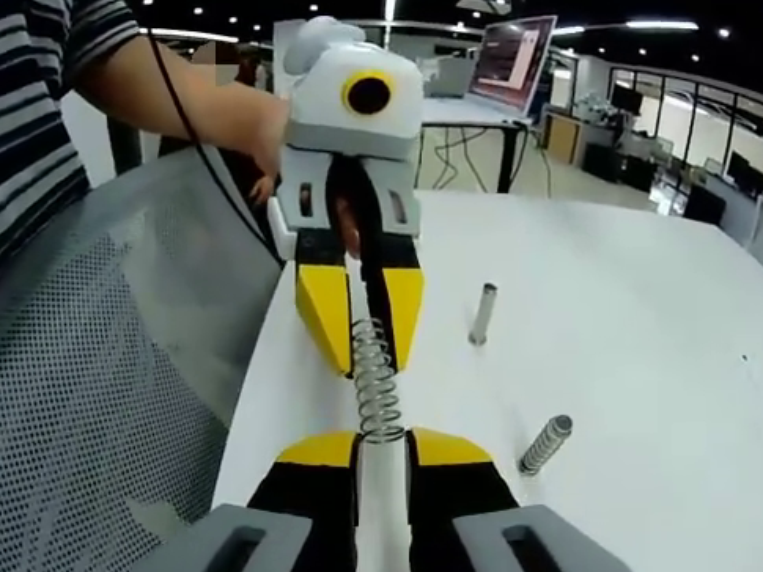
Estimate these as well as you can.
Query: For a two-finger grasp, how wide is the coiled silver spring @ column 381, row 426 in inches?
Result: 0.7 in
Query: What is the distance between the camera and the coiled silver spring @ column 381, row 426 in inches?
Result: 5.0 in
